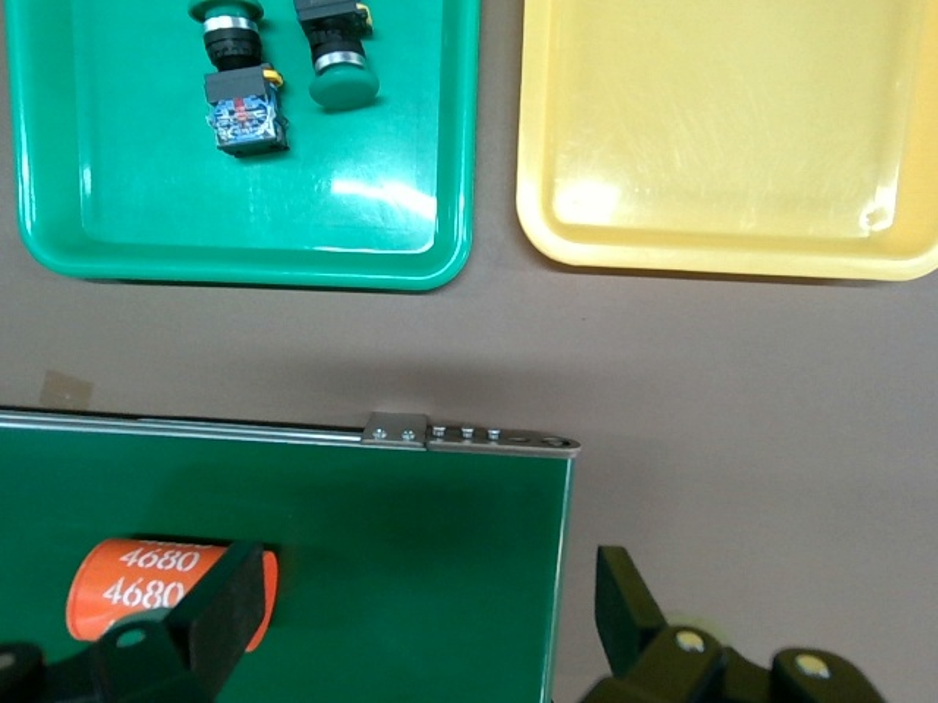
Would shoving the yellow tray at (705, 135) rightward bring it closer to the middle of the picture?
No.
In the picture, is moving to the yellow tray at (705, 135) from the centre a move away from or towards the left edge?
Away from.
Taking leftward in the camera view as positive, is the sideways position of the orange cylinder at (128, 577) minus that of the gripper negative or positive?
Positive.
